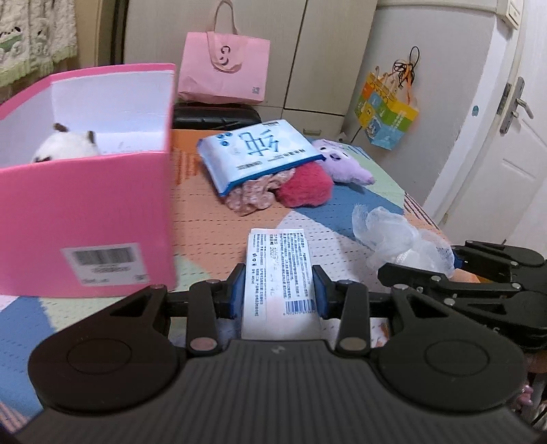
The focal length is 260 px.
Question: I want to know how far pixel x=390, y=188 is from the camera. Use mm.
Answer: The camera depth at pixel x=390, y=188 is 366mm.

Question: Of pixel x=289, y=309 and pixel x=376, y=54, which one is farther from the camera?
Answer: Out of pixel x=376, y=54 and pixel x=289, y=309, the one further from the camera is pixel x=376, y=54.

Question: Guess how far pixel x=183, y=297 is from the lens. Use mm.
Answer: The camera depth at pixel x=183, y=297 is 95mm.

Question: Please determine whether pixel x=461, y=146 is closer to the camera than pixel x=71, y=317. (Y/N)
Answer: N

Question: Are the camera and pixel x=82, y=252 less than 260mm apart? (Y/N)
Answer: Y

Question: So how far is pixel x=289, y=309 from pixel x=71, y=317, in mm?
Answer: Taking depth into account, pixel x=289, y=309 and pixel x=71, y=317 are 150mm apart.

